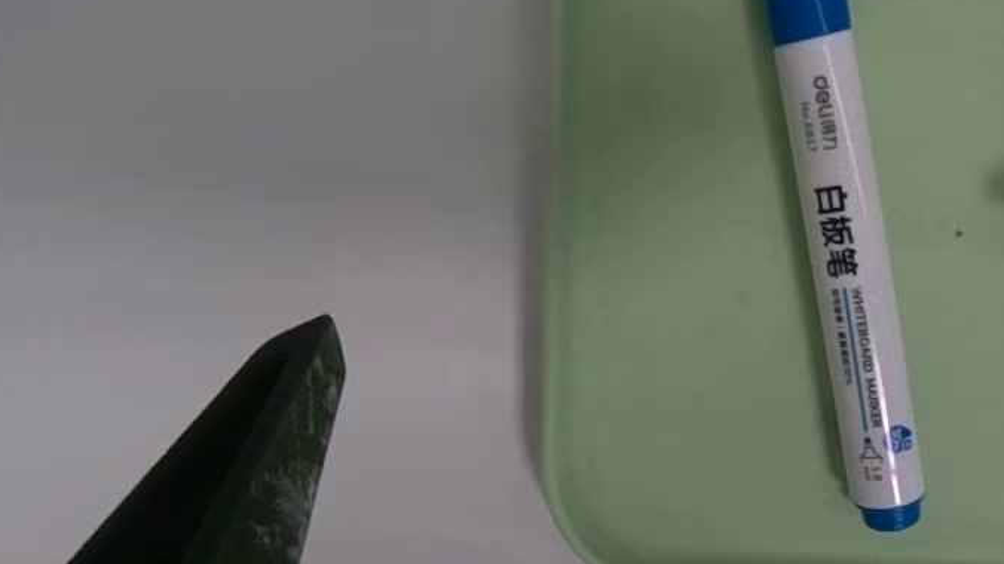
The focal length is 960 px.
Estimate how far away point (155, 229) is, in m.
0.214
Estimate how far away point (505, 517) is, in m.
0.232
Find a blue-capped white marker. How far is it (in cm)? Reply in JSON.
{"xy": [888, 475], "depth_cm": 20.6}
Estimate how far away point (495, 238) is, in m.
0.212
